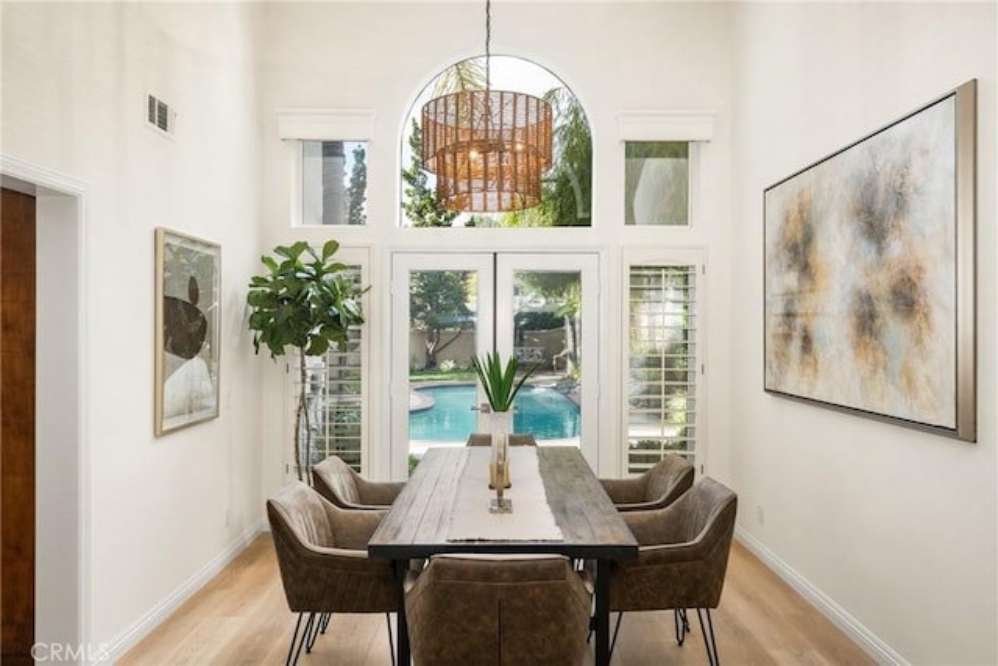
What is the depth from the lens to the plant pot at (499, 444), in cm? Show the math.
Opposite edges: (504, 411), (504, 488)
True size across the view: about 32.0 cm
Apparent size = 488 - 411 = 77 px
Focal length: about 650 px
Distance = focal length * true size / apparent size = 650 * 32.0 / 77 = 270.1 cm
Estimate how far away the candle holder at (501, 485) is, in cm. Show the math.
Opposite edges: (500, 460), (500, 513)
True size across the view: about 21.3 cm
Apparent size = 513 - 460 = 53 px
Distance = focal length * true size / apparent size = 650 * 21.3 / 53 = 261.2 cm
